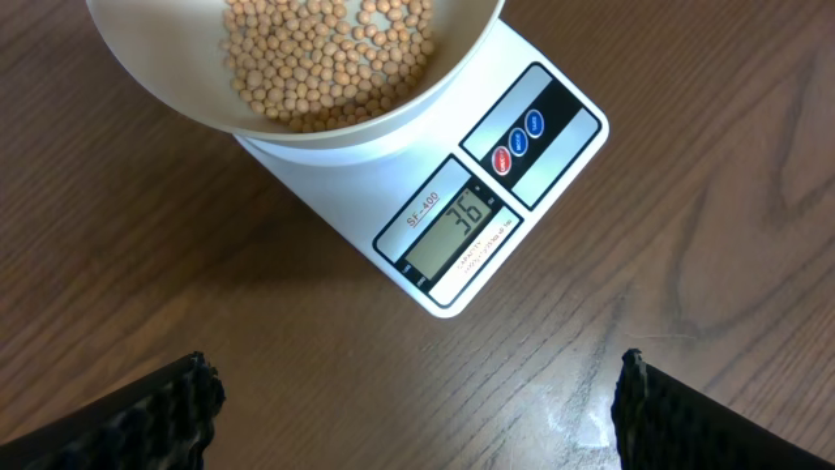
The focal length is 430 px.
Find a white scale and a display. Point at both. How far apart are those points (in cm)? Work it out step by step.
White scale: pixel (436, 208), depth ≈ 23.7 cm
Display: pixel (465, 216), depth ≈ 23.8 cm
Difference across the image ≈ 1.7 cm
Depth difference = 23.8 - 23.7 = 0.1 cm
Straight-line distance = √(difference across the image² + depth difference²) = √(1.7² + 0.1²) = 1.7 cm
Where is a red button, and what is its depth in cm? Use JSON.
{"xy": [500, 154], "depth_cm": 24.1}
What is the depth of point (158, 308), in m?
0.248
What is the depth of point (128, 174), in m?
0.256
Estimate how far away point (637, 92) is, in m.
0.264
